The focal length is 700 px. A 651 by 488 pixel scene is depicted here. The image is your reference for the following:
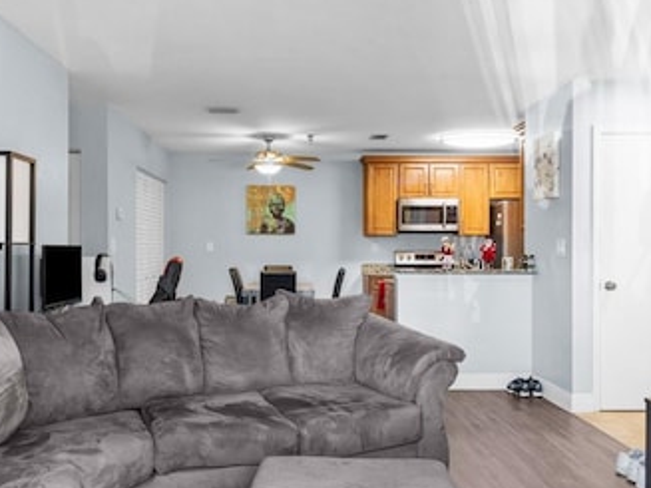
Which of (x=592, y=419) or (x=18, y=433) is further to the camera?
(x=592, y=419)

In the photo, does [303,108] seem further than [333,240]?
No

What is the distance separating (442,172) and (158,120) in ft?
12.4

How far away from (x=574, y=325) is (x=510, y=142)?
359cm

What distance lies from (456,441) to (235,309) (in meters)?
1.75

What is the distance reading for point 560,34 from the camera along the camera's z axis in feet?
14.5

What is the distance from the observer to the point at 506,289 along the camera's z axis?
637 centimetres

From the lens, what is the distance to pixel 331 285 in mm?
9531

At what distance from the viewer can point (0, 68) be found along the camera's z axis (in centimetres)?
406

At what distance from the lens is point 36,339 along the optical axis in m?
3.02

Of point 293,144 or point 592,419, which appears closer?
point 592,419

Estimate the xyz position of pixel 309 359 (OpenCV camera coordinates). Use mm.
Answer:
(-88, 619, 3727)

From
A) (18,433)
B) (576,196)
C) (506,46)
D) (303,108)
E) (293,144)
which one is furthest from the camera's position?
(293,144)

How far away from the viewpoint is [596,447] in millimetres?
4404

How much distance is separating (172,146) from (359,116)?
296 centimetres

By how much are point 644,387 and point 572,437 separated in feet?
3.86

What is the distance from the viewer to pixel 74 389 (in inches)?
117

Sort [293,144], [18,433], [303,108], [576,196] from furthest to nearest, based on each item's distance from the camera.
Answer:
[293,144]
[303,108]
[576,196]
[18,433]

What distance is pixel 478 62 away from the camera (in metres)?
5.04

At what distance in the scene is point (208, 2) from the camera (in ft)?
12.7

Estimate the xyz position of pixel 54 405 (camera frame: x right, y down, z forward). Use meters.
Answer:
(-1.15, 0.69, 2.90)

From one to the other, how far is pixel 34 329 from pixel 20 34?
2.19m

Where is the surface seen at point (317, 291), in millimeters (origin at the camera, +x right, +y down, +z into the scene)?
(-117, 655, 9509)
